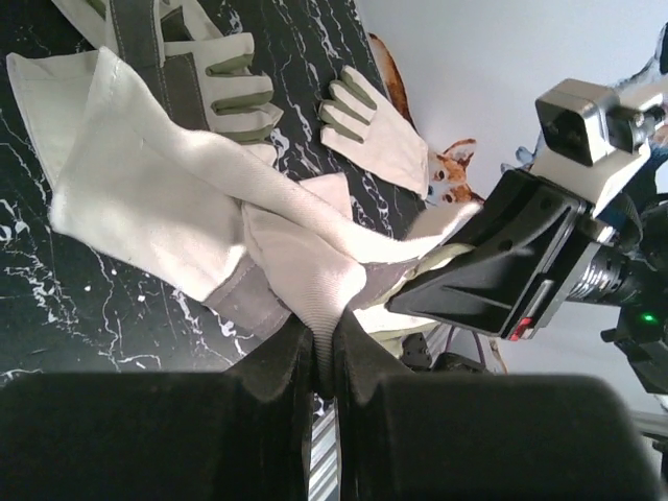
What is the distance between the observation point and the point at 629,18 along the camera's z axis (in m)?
0.508

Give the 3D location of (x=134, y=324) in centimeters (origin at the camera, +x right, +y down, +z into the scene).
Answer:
(-18.7, 6.8, 39.6)

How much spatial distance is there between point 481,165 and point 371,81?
9.45 inches

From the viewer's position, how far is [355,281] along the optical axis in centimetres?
13.9

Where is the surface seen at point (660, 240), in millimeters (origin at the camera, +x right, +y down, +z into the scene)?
(214, -9, 258)

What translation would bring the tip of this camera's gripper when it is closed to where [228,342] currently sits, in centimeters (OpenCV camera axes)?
(-11.0, 8.1, 31.2)

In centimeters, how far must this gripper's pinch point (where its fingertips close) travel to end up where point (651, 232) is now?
24.3

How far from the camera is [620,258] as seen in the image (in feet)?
0.895

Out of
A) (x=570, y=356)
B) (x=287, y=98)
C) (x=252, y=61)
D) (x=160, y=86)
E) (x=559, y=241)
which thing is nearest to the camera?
(x=559, y=241)

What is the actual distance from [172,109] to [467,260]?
1.101ft

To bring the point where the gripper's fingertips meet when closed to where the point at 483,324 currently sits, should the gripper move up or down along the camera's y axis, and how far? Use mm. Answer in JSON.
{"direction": "down", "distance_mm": 28}

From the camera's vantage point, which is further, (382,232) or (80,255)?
(382,232)

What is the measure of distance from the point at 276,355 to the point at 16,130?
1.241 feet

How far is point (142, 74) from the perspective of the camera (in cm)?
39.5

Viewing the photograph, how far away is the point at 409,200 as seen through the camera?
0.711 meters

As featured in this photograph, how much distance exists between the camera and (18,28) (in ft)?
1.149

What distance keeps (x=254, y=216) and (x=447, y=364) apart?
1.491ft

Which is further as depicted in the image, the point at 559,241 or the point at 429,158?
the point at 429,158

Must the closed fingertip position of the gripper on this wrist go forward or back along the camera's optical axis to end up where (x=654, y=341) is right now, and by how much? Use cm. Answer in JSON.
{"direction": "forward", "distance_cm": 12.9}

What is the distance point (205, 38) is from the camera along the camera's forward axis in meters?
0.427

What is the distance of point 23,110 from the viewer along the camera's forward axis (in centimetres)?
34.5

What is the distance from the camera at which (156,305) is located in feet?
1.349

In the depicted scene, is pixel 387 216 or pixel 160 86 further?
pixel 387 216

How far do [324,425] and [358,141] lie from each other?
40.9cm

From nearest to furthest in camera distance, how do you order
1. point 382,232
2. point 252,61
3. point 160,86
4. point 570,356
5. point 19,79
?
point 19,79, point 160,86, point 252,61, point 382,232, point 570,356

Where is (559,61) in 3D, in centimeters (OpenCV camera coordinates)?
(33.1, -27.4, 57.3)

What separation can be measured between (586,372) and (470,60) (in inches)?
23.34
